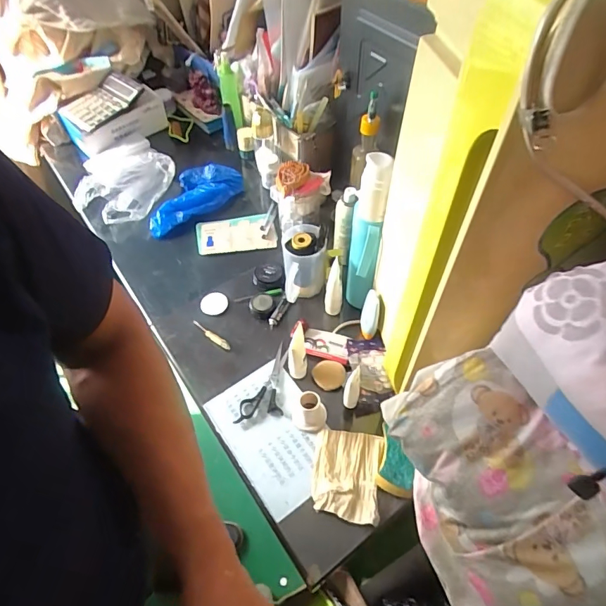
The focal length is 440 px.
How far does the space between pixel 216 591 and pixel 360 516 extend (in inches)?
11.56

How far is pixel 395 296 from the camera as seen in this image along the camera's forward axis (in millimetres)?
710

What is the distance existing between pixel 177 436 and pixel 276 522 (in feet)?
0.955

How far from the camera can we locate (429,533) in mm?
500

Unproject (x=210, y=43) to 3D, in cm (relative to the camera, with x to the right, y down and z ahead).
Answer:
(-24.5, -68.5, 114.2)

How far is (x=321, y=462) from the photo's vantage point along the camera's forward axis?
2.143 feet

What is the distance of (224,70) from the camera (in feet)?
3.411

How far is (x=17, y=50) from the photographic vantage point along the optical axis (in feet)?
3.834

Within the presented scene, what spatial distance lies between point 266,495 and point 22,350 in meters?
0.479

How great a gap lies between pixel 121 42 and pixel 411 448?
1.246 metres

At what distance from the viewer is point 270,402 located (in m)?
0.715

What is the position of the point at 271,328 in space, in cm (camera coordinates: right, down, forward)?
(-5.8, 4.6, 79.9)

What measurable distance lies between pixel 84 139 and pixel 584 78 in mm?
1145

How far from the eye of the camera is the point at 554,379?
0.950ft

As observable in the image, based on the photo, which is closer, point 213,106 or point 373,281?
point 373,281

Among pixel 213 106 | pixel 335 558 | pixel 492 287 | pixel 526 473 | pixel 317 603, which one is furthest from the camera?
pixel 213 106

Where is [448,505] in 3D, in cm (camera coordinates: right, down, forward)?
(13.5, 18.7, 41.2)

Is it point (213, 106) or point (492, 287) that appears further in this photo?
point (213, 106)

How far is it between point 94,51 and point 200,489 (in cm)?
121.4

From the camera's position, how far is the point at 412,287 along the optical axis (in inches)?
29.87

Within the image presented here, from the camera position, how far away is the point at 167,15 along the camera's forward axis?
1140mm

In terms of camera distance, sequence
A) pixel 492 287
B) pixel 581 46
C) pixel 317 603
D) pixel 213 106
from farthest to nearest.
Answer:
pixel 213 106 > pixel 317 603 > pixel 492 287 > pixel 581 46

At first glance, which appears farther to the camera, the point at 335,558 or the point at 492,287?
the point at 335,558
